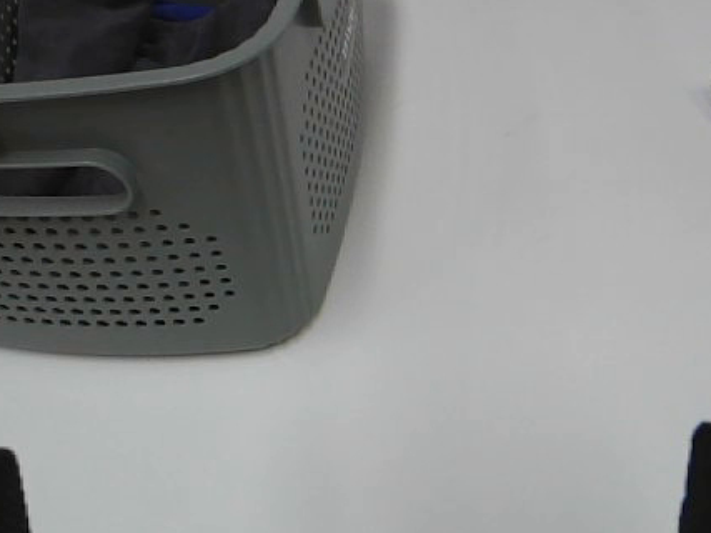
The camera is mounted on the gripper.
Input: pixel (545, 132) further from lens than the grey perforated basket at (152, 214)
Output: Yes
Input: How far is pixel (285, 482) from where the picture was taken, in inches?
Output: About 14.5in
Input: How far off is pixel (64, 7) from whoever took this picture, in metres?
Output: About 0.516m
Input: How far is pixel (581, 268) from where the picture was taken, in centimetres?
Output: About 43.7cm
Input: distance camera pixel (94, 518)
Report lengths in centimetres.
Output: About 36.3cm
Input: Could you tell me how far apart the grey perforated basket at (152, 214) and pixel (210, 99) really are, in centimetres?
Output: About 6.5cm
